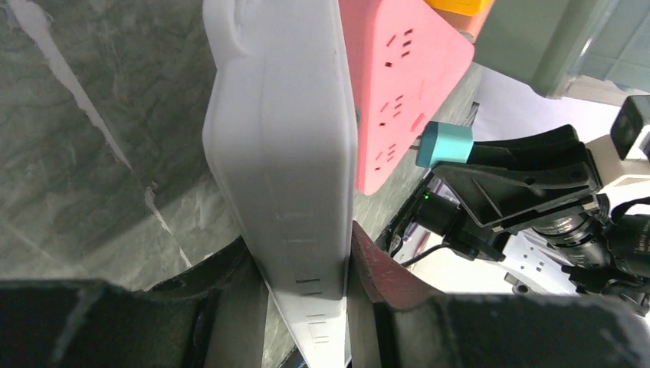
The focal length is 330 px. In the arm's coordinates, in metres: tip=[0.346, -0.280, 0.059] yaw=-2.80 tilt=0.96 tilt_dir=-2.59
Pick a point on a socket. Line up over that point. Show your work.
Socket: pixel (409, 53)
Going straight down, the gripper lands at: (237, 184)
Error right in the image: about 0.104 m
Error up in the image: about 0.046 m
Image right, in the arm's axes = (cos(yaw), sin(yaw)) = (cos(-2.80), sin(-2.80)) = (-0.942, -0.335)
Image up, in the arm's axes = (-sin(yaw), cos(yaw)) = (0.335, -0.942)
Move = error right * image right + error up * image up = 0.104 * (-0.942, -0.335) + 0.046 * (0.335, -0.942) = (-0.083, -0.078) m
Target = tip + move = (0.346, -0.280) + (-0.083, -0.078) = (0.263, -0.358) m
Length of the move = sqrt((-0.083)^2 + (-0.078)^2) = 0.114 m
Already lined up (within 0.02 m)? 0.114 >= 0.02, so no
